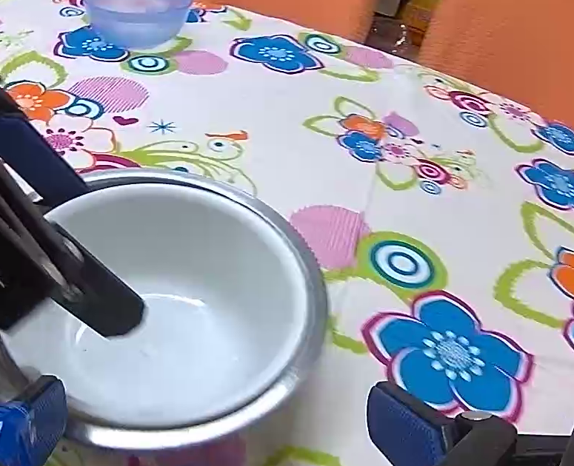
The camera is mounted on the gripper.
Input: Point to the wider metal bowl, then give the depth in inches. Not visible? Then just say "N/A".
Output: (296, 350), 7 inches
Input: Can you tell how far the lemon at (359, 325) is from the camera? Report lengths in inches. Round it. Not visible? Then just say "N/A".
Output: N/A
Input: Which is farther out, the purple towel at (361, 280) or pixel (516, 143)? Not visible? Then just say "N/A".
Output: N/A
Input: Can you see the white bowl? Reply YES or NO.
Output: YES
